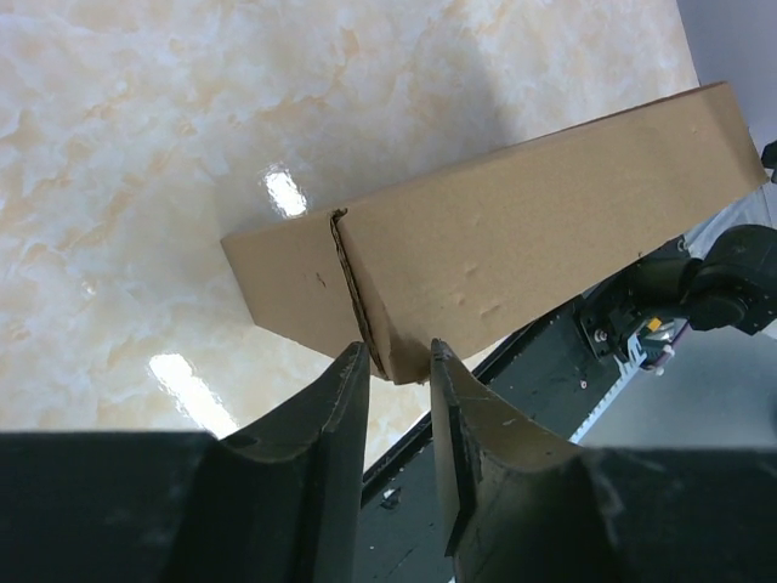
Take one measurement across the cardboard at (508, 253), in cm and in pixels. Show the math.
Actual span ≈ 6.4 cm
Edges: (478, 158), (530, 321)
Apparent span = √((530 - 478)² + (321 - 158)²) = 171 px
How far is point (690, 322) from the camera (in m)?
0.445
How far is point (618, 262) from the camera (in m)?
0.197
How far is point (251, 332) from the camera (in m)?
0.318
